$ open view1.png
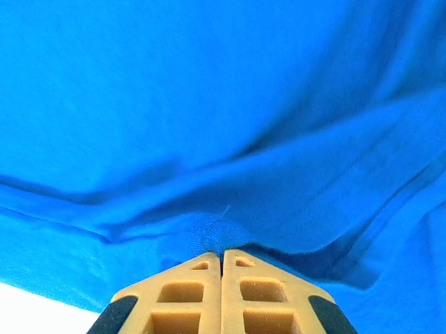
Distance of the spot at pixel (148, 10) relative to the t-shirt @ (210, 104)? 5.2 cm
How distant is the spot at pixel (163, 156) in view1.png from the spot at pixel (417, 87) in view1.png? 12.1 cm
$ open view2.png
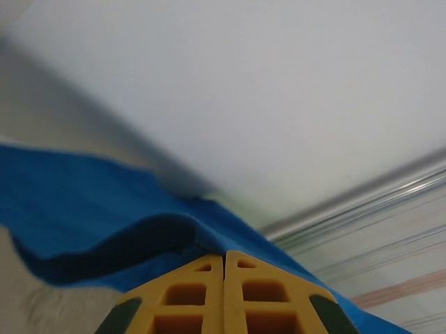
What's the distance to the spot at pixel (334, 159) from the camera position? 75.1 cm
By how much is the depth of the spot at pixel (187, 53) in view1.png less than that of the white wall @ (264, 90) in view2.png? 38.0 cm
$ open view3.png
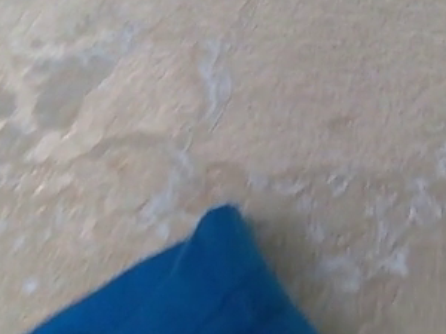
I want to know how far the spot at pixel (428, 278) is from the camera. 9.7 cm
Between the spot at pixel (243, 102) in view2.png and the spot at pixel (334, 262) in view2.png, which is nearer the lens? The spot at pixel (243, 102) in view2.png
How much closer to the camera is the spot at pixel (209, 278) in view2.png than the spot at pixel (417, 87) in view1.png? 4.4 cm
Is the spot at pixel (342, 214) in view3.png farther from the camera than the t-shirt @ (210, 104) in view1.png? No
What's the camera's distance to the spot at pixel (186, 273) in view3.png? 11.4 cm
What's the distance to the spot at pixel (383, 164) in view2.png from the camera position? 83.2 cm
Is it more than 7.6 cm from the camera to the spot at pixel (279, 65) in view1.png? Yes
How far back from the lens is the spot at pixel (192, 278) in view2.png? 7.3 cm
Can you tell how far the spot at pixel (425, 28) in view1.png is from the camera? 11.1 cm
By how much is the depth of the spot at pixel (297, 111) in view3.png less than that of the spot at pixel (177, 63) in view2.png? 31.9 cm
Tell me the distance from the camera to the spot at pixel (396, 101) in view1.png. 11.6 cm
